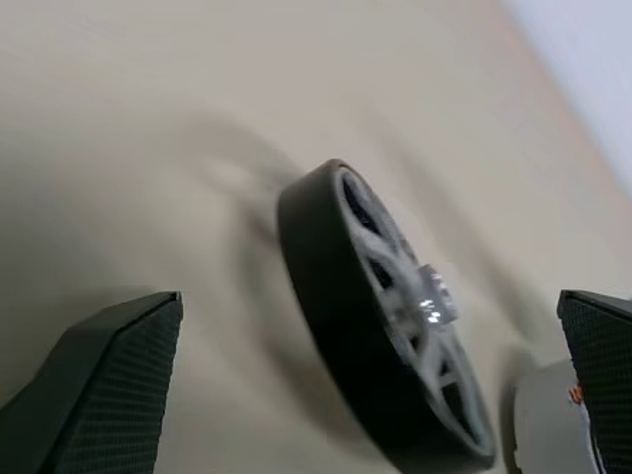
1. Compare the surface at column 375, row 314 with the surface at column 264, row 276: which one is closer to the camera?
the surface at column 375, row 314
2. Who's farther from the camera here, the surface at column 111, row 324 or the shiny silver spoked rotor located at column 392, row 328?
the shiny silver spoked rotor located at column 392, row 328
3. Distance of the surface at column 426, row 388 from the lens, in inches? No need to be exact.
approximately 4 inches
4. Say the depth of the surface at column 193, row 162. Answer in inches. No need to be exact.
approximately 6 inches
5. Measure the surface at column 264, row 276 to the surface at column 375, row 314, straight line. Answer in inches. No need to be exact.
approximately 2 inches
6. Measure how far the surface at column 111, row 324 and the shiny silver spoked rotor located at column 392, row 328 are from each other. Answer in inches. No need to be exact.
approximately 2 inches
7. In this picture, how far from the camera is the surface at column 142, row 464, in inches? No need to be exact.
approximately 3 inches
